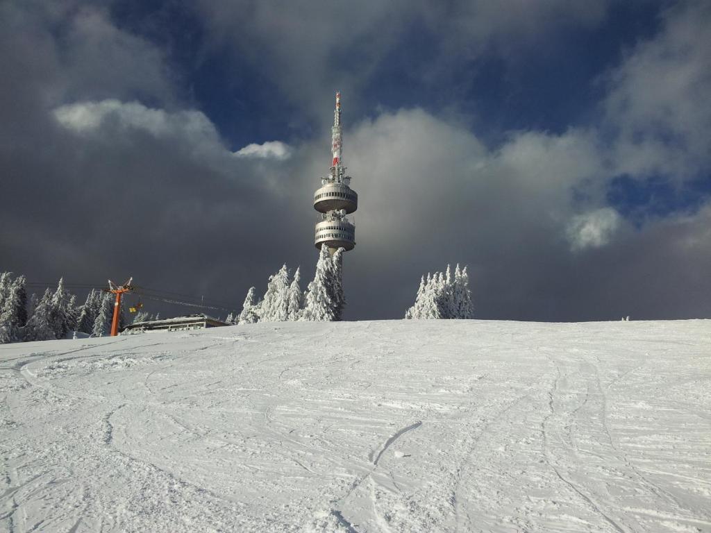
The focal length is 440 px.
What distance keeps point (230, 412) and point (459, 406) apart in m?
5.06

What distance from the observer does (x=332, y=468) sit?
6.45 m

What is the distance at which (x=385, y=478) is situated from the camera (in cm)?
611

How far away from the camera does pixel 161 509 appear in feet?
17.0

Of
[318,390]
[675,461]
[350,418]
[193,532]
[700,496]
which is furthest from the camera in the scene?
[318,390]

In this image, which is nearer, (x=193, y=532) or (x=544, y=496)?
(x=193, y=532)

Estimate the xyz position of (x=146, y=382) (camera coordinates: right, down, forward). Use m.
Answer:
(-6.16, 3.41, 12.90)

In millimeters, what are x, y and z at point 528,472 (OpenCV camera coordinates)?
(2482, 2949, 6262)

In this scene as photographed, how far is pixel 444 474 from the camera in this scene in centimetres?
623

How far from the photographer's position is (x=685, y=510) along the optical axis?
5133 mm

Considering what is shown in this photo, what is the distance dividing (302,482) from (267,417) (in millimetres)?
3379

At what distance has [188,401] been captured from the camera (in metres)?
10.6

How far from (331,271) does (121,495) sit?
57694mm

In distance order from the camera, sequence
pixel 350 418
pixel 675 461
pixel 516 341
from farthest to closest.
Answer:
pixel 516 341, pixel 350 418, pixel 675 461

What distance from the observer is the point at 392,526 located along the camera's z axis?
476cm

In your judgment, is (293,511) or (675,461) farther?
(675,461)

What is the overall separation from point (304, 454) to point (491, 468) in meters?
2.91

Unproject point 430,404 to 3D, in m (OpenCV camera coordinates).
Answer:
(1.69, 3.12, 9.91)

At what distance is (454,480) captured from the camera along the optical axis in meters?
6.00

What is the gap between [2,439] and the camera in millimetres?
7715

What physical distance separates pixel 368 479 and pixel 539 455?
283 centimetres

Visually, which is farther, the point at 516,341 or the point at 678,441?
the point at 516,341

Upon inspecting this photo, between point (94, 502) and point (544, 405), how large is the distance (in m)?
8.59
